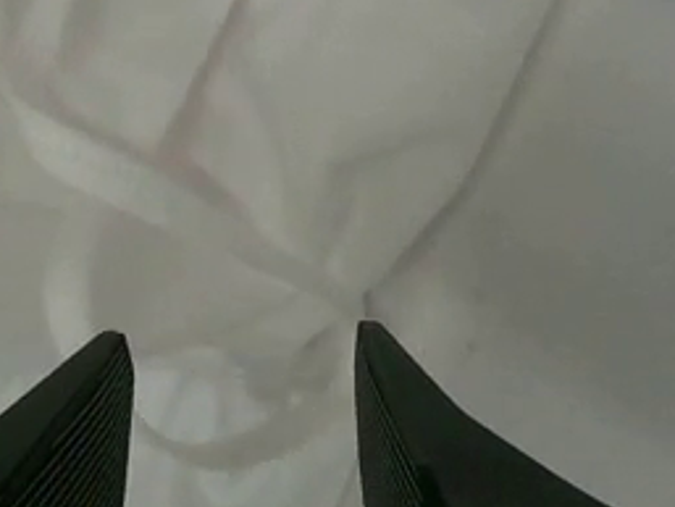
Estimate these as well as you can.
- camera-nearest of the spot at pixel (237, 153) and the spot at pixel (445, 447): the spot at pixel (445, 447)
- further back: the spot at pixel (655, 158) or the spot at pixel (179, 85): the spot at pixel (179, 85)
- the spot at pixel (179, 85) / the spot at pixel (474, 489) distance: 156 mm
